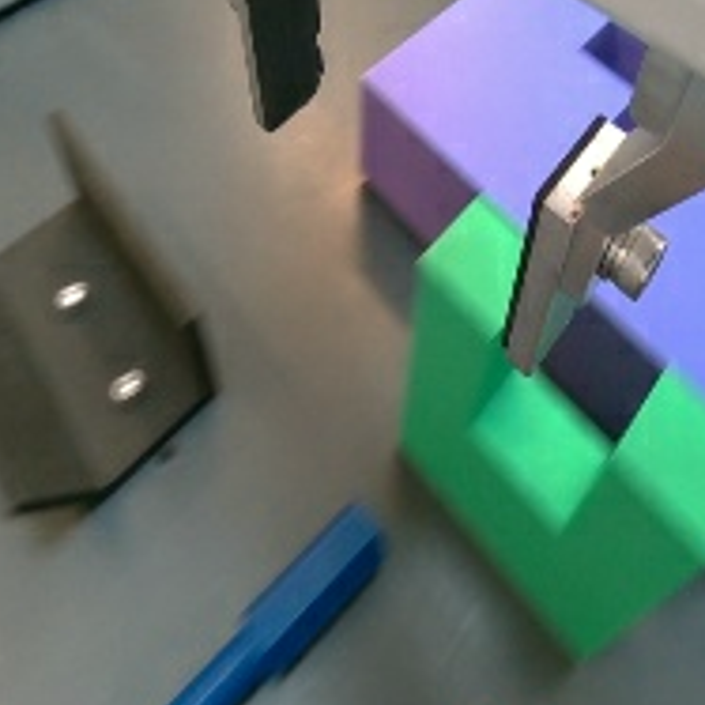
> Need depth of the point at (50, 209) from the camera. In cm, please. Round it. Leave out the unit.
32
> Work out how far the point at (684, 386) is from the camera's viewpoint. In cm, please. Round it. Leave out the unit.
16
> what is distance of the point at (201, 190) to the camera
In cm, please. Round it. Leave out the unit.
32
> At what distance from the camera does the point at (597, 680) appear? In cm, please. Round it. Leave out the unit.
23
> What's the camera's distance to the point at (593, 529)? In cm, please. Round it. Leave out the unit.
18
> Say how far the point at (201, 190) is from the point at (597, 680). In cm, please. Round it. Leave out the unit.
26
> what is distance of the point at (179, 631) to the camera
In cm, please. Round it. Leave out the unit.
23
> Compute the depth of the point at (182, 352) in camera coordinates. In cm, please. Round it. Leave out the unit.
27
